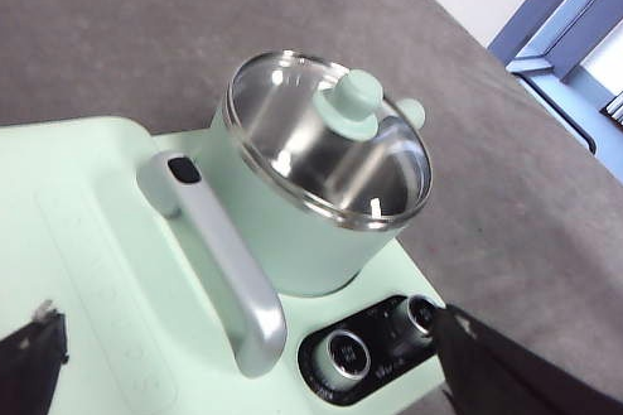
side-to-side offset of the lid from fingertips
right by 4.0 centimeters
side-to-side offset of the knob at (341, 358) from fingertips
right by 5.5 centimeters
The knob at (341, 358): still ahead of the fingertips after they advance 9.8 centimeters in the direction they face? Reply YES or NO.
YES
Project the fingertip-to-lid vector onto the approach axis: how long is it?
26.8 centimeters
Looking through the wrist camera, do I go up or down to face the knob at (341, 358) head-on?
down
